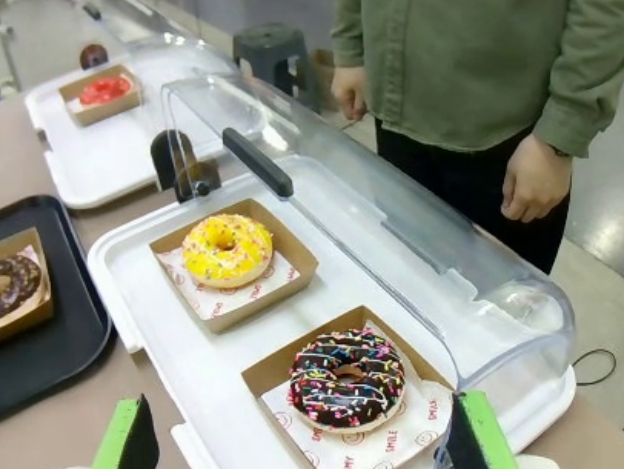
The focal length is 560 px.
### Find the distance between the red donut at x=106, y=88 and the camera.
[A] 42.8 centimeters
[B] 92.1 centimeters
[B] 92.1 centimeters

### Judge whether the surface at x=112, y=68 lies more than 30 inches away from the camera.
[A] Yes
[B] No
[A] Yes

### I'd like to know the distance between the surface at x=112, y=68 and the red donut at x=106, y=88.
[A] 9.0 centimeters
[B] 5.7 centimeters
[A] 9.0 centimeters

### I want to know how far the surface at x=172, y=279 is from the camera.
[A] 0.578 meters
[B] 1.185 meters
[A] 0.578 meters

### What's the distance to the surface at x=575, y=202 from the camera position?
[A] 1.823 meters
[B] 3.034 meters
[A] 1.823 meters

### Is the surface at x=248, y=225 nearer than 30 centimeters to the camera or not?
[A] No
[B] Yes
[A] No

